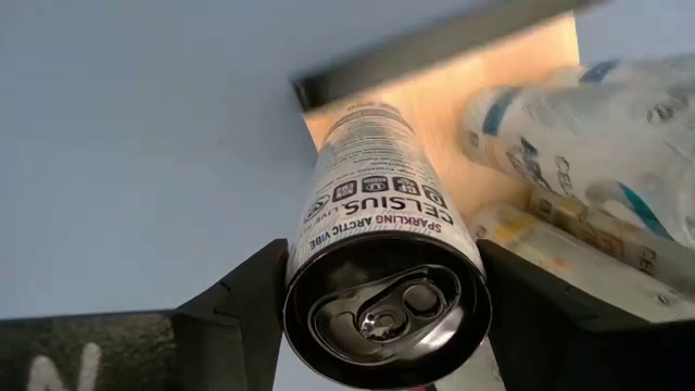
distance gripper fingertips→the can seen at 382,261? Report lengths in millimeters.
28
